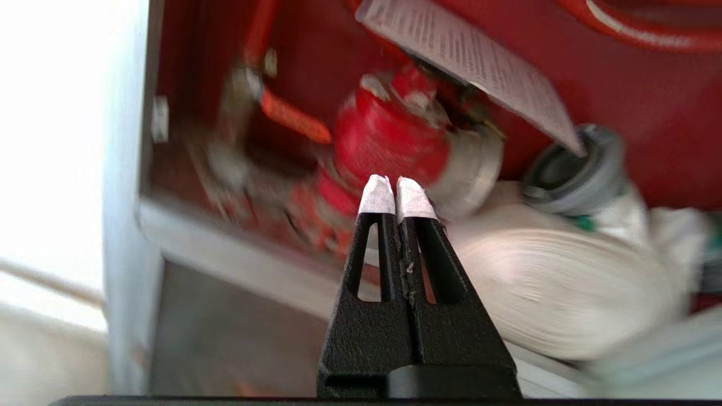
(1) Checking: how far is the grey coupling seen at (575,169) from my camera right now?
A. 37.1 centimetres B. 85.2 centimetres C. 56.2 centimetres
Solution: A
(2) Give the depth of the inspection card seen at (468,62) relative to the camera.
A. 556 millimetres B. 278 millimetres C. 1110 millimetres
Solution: B
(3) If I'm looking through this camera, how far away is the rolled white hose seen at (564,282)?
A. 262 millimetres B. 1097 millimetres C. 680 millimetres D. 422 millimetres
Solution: D
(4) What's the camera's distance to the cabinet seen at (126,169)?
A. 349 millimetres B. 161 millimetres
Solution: A
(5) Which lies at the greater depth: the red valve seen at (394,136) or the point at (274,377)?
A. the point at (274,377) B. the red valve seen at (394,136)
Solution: A
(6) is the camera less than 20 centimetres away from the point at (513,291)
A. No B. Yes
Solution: A
